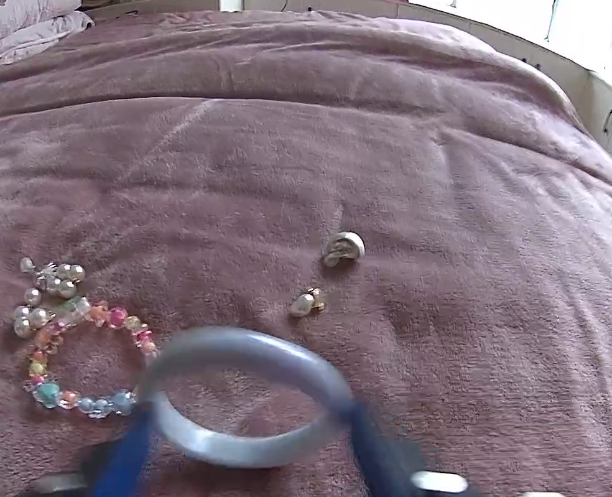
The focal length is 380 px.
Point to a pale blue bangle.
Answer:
[245,392]

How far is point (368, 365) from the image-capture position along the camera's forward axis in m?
0.181

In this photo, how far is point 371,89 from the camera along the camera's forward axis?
0.455m

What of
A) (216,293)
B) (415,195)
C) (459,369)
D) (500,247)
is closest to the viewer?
(459,369)

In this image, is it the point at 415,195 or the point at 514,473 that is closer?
the point at 514,473

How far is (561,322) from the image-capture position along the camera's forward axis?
0.197 meters

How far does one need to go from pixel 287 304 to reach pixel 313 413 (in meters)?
0.064

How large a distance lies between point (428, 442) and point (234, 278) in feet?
0.445

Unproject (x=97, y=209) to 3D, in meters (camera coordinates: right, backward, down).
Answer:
(-0.158, -0.264, -0.035)

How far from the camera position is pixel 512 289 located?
21.8cm

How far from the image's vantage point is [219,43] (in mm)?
570

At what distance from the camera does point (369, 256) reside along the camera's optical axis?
24.0 cm

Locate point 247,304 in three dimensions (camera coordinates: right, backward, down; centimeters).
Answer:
(-3.1, -20.2, 3.0)

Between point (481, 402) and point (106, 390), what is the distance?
0.599 feet

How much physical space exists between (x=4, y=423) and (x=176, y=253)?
5.64 inches

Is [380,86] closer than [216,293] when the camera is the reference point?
No

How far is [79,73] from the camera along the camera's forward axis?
522 mm

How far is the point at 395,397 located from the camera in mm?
167
